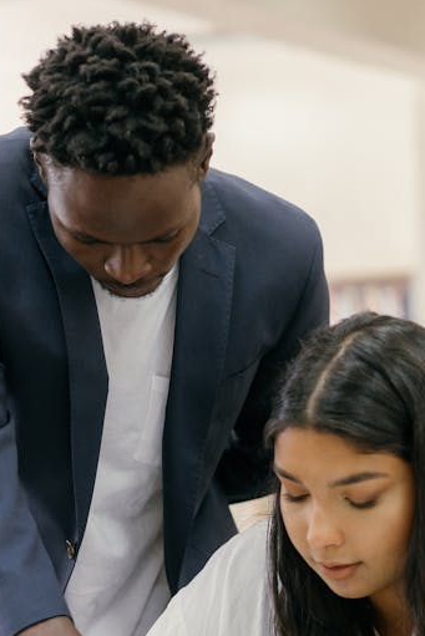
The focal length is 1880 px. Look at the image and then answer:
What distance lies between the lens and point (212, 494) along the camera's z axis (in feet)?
7.18

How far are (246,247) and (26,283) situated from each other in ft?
0.90

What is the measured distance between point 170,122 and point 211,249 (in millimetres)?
325

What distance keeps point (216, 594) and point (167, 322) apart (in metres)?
0.32

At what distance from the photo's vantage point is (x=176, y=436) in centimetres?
207

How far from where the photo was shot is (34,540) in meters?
1.76

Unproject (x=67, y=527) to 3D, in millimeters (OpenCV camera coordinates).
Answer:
(-158, 229, 2056)

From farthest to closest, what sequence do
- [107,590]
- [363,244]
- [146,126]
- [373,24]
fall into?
[363,244] → [373,24] → [107,590] → [146,126]

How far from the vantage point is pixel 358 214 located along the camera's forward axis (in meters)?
11.2

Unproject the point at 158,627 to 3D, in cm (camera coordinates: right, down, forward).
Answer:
(-6, 32, 196)

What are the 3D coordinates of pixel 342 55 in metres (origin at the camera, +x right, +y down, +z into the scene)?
(0.62, -1.25, 9.01)

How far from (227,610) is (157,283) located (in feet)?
1.15

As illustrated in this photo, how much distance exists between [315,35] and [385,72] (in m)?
1.29

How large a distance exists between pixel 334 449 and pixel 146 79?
1.31ft

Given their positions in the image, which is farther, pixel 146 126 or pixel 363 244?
pixel 363 244

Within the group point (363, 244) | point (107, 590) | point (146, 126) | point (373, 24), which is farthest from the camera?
point (363, 244)

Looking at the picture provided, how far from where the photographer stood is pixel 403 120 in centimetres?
1116

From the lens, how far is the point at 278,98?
11.4 meters

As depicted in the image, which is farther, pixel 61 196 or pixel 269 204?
pixel 269 204

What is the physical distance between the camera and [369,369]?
71.0 inches

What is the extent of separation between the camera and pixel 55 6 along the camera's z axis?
32.2ft

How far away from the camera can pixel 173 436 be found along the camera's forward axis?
6.80ft

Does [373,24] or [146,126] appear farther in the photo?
[373,24]
